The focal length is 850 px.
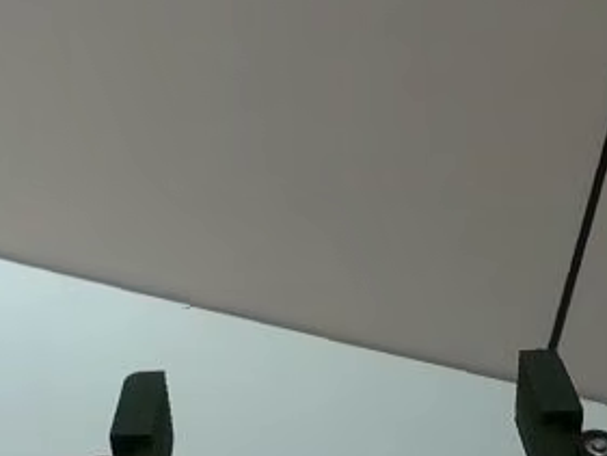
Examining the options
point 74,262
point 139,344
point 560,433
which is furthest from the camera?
point 74,262

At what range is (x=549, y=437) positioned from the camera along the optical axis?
0.150 m

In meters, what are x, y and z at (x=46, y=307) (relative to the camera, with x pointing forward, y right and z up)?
(0.454, -0.134, -0.041)

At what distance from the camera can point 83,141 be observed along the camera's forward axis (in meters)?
0.429

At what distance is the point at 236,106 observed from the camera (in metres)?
0.394

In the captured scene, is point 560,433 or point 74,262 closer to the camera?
point 560,433

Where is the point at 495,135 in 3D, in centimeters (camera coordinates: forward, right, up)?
(36.4, 8.3, 4.0)

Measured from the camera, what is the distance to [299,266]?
16.88 inches

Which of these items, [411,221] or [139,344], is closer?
[411,221]

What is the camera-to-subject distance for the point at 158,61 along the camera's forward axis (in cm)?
39.4

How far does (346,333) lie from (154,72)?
6.40 inches

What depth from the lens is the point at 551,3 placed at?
33.0 cm

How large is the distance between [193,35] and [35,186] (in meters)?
0.132

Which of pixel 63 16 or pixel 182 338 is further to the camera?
pixel 182 338

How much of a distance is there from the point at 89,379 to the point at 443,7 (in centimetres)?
23.8

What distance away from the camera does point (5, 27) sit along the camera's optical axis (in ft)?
1.343

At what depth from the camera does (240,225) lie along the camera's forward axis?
0.427 meters

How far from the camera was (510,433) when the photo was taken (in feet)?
1.316

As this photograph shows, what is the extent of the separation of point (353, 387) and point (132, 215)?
5.57 inches

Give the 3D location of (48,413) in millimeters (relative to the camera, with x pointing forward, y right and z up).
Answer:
(396, -115, -83)

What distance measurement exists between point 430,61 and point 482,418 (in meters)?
0.170

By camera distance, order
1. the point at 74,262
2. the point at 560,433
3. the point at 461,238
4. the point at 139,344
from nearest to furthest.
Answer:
the point at 560,433
the point at 461,238
the point at 139,344
the point at 74,262

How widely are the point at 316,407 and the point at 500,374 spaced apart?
0.093 meters
